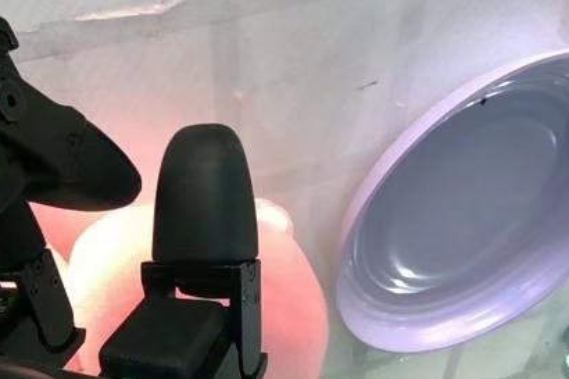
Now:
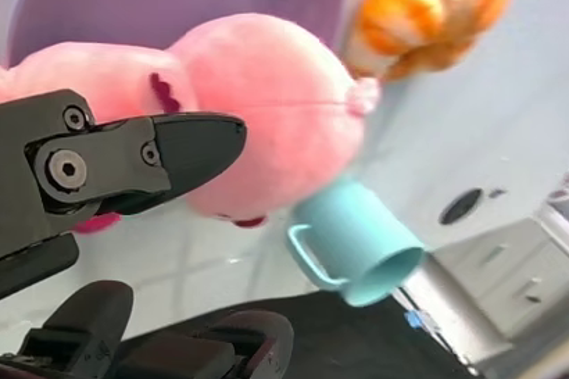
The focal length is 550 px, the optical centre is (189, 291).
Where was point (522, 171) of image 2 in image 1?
out of view
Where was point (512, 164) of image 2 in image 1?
out of view
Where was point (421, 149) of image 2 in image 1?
out of view
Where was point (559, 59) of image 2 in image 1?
out of view
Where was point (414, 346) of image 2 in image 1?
out of view
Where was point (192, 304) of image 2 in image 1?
out of view
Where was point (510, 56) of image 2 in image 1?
out of view
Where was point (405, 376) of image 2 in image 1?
out of view
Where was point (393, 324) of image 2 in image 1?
out of view
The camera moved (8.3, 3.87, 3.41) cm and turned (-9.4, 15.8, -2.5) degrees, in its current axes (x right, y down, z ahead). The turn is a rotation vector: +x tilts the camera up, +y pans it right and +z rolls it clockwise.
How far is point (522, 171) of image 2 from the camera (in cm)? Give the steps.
Match in image 1: out of view, so can't triangulate
Estimated depth ≈ 61.0 cm
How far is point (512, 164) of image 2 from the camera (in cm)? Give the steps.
Match in image 1: out of view, so can't triangulate
Estimated depth ≈ 58.3 cm
